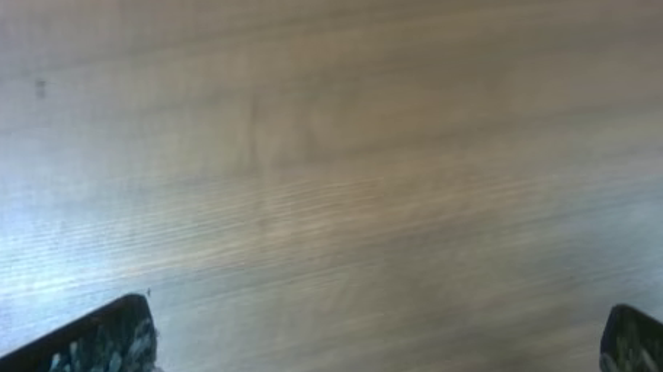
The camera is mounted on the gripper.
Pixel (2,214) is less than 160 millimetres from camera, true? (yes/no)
no
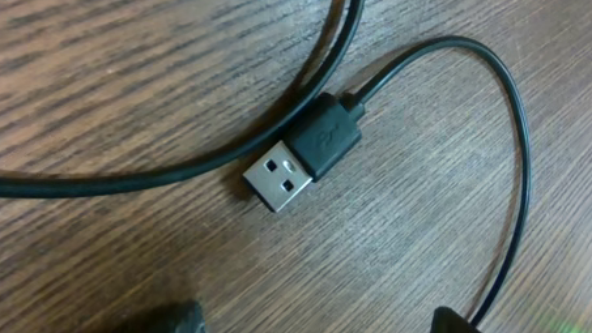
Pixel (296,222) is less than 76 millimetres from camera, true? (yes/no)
no
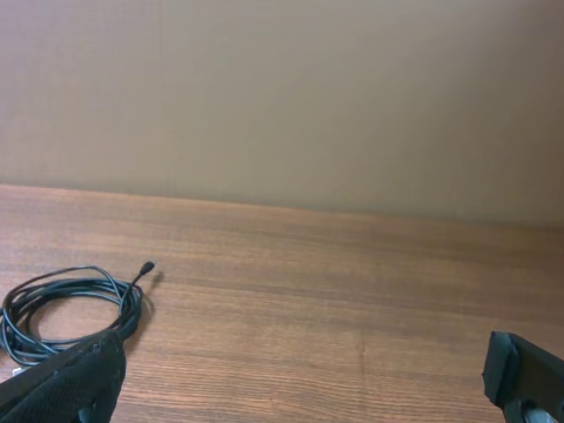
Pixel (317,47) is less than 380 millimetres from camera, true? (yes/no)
no
